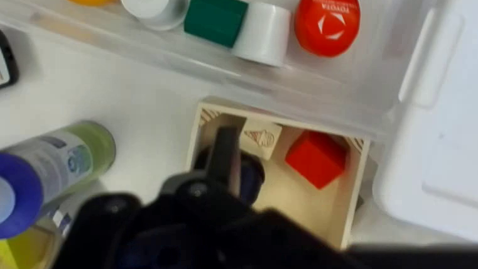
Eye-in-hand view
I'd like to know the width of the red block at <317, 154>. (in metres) 0.046
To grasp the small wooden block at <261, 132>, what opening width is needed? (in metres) 0.031
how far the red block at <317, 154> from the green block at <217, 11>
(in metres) 0.138
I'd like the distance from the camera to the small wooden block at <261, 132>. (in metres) 0.374
